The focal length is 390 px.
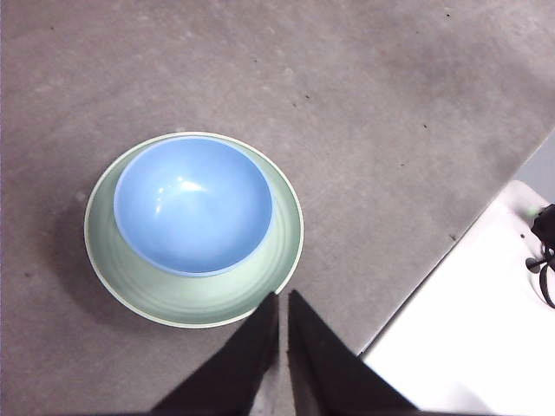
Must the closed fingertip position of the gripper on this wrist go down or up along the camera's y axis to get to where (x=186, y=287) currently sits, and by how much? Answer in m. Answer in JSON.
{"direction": "down", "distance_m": 0.043}

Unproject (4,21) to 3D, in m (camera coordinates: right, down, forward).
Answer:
(-0.320, -0.215, 0.448)

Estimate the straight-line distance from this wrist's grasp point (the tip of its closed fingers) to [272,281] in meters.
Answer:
0.247

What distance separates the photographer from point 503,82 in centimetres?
60.9

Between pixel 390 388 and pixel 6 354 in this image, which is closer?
pixel 390 388

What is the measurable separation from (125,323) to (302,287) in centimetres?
16.5

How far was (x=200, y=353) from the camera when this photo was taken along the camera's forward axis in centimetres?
34.8

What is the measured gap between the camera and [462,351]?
1.306ft

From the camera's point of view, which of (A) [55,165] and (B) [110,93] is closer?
(A) [55,165]

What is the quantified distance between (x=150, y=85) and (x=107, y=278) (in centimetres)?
23.5

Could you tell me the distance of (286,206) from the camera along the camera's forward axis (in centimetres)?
40.3

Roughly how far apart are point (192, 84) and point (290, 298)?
0.399 metres

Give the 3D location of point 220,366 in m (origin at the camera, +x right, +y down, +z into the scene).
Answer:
(-0.013, 0.032, 0.080)

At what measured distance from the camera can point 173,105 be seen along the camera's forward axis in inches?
17.78

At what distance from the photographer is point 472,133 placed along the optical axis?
54.2 centimetres

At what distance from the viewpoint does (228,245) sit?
372 mm

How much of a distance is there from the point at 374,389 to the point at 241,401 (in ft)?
0.078

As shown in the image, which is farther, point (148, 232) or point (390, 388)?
point (148, 232)

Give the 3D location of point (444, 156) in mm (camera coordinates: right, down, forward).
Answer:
(208, -68, 512)

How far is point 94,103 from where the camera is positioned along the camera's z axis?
1.407 feet

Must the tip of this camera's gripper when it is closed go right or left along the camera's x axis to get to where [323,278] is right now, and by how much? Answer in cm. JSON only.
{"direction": "right", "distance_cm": 3.9}

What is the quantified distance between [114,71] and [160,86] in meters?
0.053

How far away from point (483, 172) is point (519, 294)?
16.0cm

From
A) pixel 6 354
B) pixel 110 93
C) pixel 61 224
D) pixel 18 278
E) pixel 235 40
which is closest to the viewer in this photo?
pixel 6 354

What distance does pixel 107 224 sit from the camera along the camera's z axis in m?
0.370

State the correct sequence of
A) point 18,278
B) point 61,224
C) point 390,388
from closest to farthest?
point 390,388
point 18,278
point 61,224

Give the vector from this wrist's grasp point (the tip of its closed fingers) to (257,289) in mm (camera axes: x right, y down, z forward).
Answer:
(-25, 45, 240)
